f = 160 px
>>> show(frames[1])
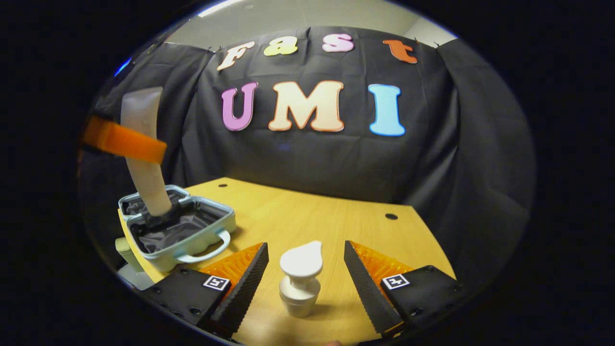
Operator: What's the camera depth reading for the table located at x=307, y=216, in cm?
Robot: 54.7 centimetres.
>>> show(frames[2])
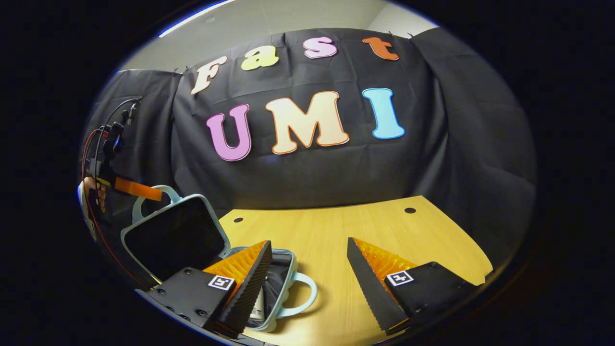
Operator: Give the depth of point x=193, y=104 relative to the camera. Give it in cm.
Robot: 70.6 centimetres.
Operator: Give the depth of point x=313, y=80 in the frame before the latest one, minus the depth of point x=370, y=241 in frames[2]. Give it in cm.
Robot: 18.4 centimetres.
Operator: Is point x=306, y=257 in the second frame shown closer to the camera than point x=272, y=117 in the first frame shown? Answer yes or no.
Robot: Yes.
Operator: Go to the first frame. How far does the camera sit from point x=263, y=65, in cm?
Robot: 67.8 centimetres.
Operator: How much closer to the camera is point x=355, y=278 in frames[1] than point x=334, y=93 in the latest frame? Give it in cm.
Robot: 55.6 centimetres.
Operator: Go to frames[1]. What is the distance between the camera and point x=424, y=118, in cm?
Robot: 55.3 centimetres.
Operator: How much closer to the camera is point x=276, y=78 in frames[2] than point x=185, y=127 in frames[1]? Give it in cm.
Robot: 25.0 centimetres.
